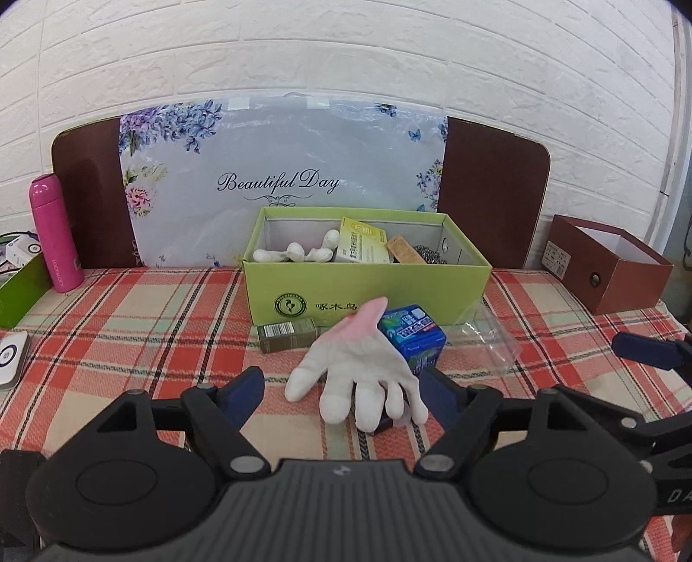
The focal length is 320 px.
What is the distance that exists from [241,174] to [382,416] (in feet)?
1.173

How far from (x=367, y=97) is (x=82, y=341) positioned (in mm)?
505

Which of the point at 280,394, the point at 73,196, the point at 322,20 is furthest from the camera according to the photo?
the point at 73,196

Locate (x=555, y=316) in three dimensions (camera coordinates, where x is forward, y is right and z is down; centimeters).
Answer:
(41.6, 33.0, 3.7)

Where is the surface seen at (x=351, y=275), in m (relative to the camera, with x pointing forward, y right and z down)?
(0.334, 0.011, -0.018)

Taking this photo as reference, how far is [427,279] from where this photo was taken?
34.3cm

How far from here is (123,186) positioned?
390mm

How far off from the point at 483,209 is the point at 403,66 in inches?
10.18

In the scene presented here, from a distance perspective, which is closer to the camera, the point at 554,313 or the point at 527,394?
the point at 527,394

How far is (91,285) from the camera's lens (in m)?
0.413

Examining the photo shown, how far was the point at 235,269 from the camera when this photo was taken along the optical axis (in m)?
0.472

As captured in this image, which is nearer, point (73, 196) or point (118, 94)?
point (118, 94)

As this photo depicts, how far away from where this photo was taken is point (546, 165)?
17.45 inches

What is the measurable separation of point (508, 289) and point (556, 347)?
13.1 cm

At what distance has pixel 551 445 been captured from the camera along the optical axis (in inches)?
2.25

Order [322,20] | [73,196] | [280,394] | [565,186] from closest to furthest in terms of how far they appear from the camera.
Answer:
[280,394]
[322,20]
[73,196]
[565,186]

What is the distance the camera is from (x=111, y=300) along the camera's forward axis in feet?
1.249

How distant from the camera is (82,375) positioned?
26.5cm

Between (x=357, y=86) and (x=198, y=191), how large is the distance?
0.272 m

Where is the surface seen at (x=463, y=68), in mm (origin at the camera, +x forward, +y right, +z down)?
(371, 184, -338)

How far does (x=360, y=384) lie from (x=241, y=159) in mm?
333

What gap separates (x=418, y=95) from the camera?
1.300ft

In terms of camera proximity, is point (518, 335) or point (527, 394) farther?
point (518, 335)
